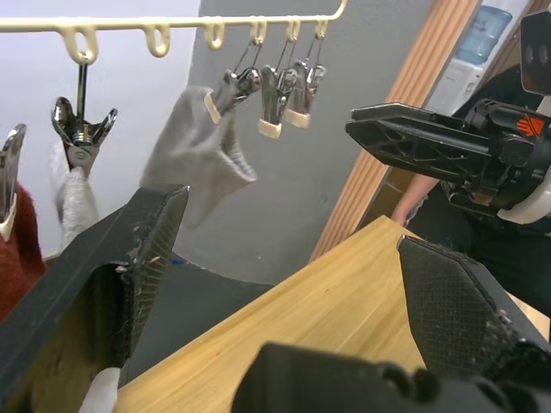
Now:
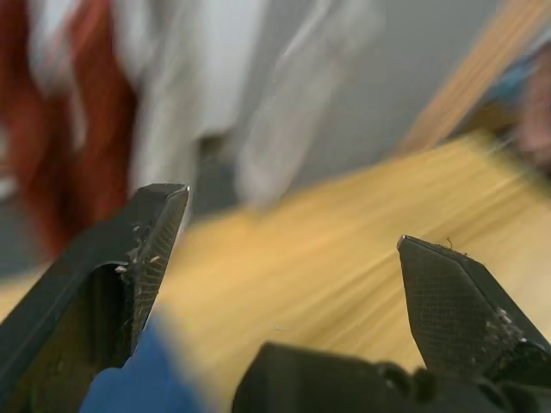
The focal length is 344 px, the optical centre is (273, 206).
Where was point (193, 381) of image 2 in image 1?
out of view
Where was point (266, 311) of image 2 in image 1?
out of view
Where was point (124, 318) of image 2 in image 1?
on the gripper
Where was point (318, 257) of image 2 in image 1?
out of view
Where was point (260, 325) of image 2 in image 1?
out of view
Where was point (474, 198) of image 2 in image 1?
hidden
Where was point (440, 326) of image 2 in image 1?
on the gripper
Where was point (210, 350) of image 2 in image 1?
out of view
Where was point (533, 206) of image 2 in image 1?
hidden
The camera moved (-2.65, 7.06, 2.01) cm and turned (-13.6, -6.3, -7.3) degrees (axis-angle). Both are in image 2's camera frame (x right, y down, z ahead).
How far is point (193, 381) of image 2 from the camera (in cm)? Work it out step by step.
In image 1: out of view, so can't triangulate
Depth: about 21.2 cm
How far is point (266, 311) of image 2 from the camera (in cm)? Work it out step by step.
In image 1: out of view, so can't triangulate
Depth: about 25.3 cm
